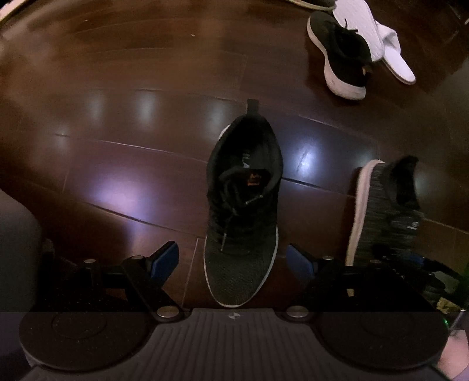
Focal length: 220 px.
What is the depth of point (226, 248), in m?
0.278
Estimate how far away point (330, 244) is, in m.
0.321
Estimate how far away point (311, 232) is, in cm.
32.3
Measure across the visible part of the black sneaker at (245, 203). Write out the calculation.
Physical size ≈ 8.9 cm
Edges: (208, 202), (277, 204)
Apparent size = √((277 - 208)² + (204 - 202)²) = 69 px
